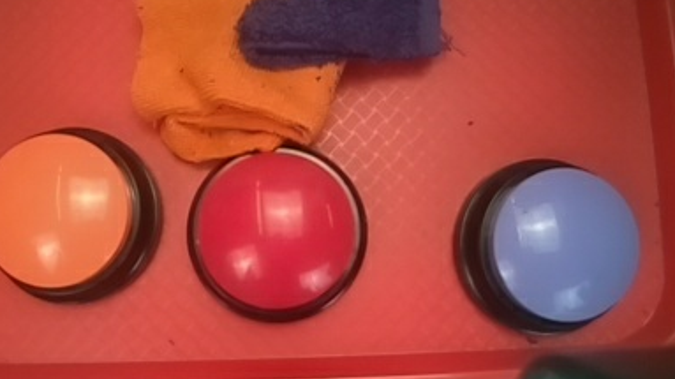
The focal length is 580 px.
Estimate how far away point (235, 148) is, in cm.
29.7
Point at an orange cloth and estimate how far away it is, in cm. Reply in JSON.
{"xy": [210, 64], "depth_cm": 28.9}
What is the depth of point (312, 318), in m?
0.30
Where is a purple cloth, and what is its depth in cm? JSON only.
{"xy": [355, 6], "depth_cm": 28.4}
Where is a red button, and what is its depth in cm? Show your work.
Position in the image: (274, 235)
Edge pixels: (216, 171), (338, 293)
Size in pixels = √((338 − 216)² + (293 − 171)²) = 173 px
Physical size ≈ 8.6 cm
Depth = focal length × physical size ÷ size in pixels = 580 × 8.6 ÷ 173 = 28.8 cm
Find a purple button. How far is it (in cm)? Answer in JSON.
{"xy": [563, 245], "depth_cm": 27.9}
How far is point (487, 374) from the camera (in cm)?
29.3
